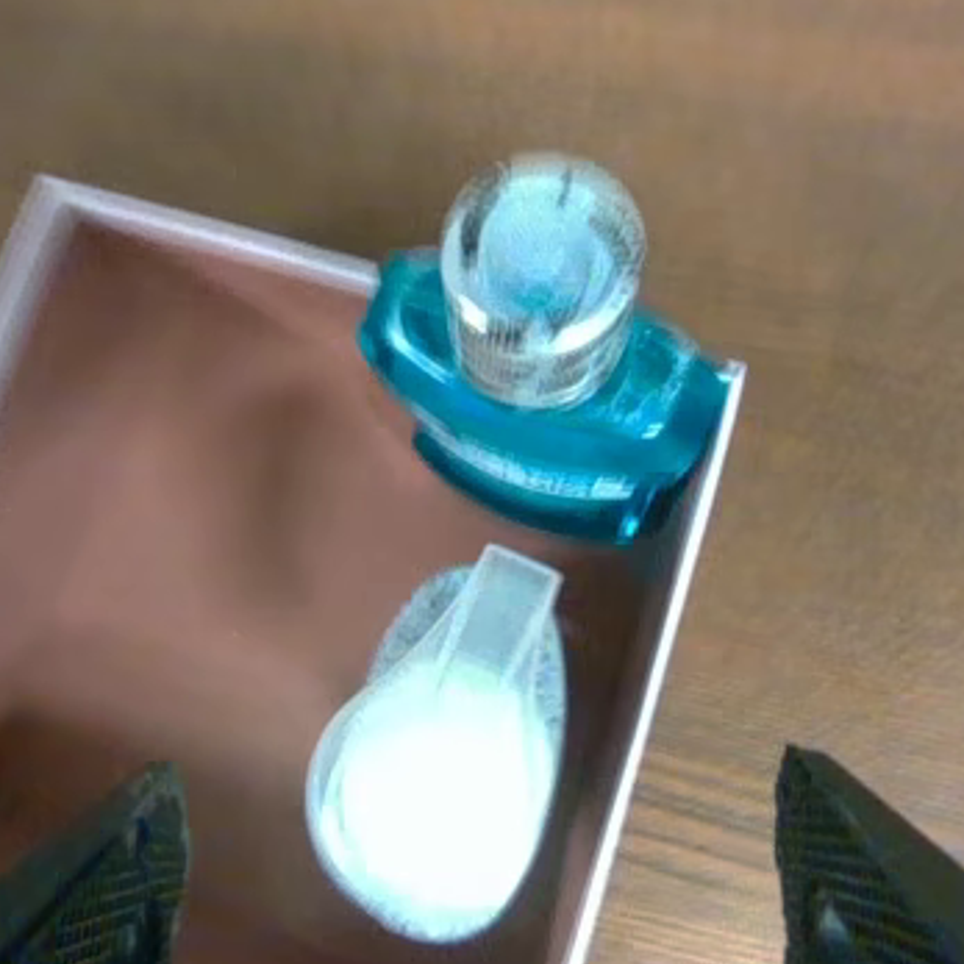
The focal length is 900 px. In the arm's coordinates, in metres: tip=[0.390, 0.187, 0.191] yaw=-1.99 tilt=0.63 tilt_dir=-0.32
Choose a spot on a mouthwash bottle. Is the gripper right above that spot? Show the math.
Mouthwash bottle: at (562, 395)
Going straight down, the gripper lands at: (481, 742)
Offset right in the picture ≈ 0.015 m
Offset up in the picture ≈ 0.062 m
Picture right, in the arm's axes = (cos(yaw), sin(yaw)) = (cos(-1.99), sin(-1.99)) = (-0.407, -0.913)
Picture up, in the arm's axes = (-sin(yaw), cos(yaw)) = (0.913, -0.407)
Move = offset right · picture right + offset up · picture up = 0.015 · (-0.407, -0.913) + 0.062 · (0.913, -0.407) = (0.051, -0.039) m
Target = tip + move = (0.390, 0.187) + (0.051, -0.039) = (0.441, 0.148) m
Length of the move = √(0.051² + (-0.039)²) = 0.064 m
Lined up (within 0.02 m)? 0.064 ≥ 0.02, so no
